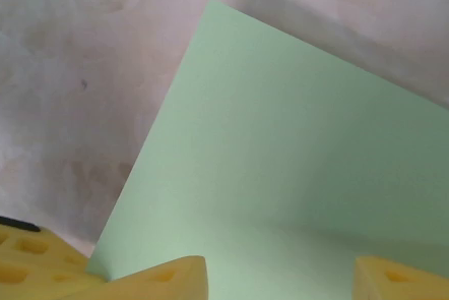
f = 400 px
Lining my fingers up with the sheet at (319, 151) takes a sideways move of 0.011 m right.
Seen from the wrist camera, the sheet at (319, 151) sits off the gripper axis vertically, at 0.016 m up.
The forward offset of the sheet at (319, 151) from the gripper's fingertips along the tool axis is 0.031 m.
